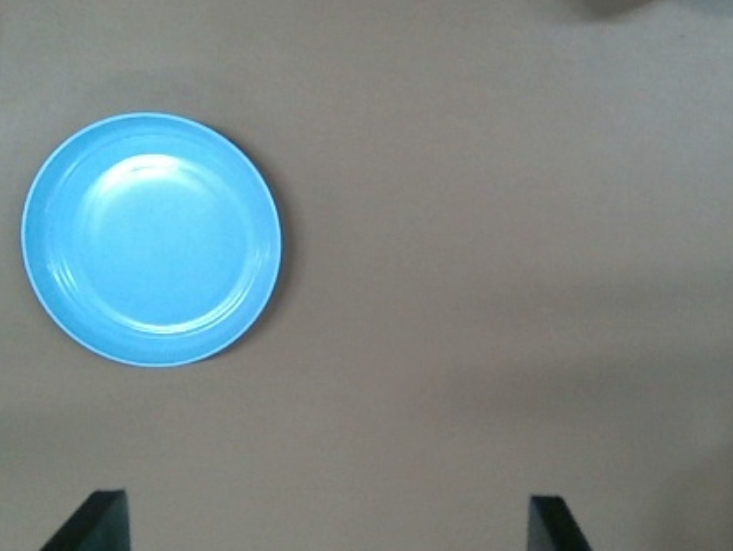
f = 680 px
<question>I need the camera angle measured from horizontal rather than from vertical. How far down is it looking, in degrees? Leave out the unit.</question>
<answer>81</answer>
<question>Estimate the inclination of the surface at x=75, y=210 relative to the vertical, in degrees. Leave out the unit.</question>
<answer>77</answer>
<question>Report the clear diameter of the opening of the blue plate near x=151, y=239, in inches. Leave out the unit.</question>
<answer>7</answer>
